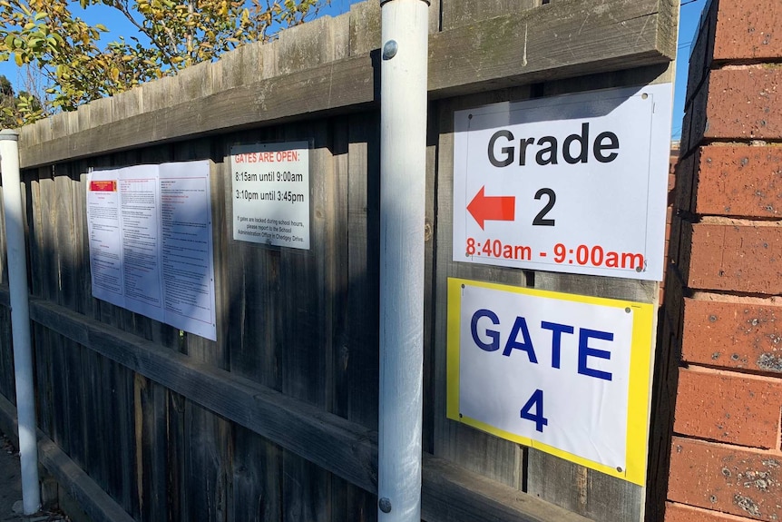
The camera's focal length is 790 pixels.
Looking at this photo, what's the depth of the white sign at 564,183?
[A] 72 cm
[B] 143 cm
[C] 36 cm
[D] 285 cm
B
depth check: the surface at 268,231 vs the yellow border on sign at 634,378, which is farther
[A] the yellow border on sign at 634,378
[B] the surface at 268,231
B
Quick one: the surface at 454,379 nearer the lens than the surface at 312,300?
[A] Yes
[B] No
A
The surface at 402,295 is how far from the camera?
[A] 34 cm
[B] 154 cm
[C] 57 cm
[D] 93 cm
B
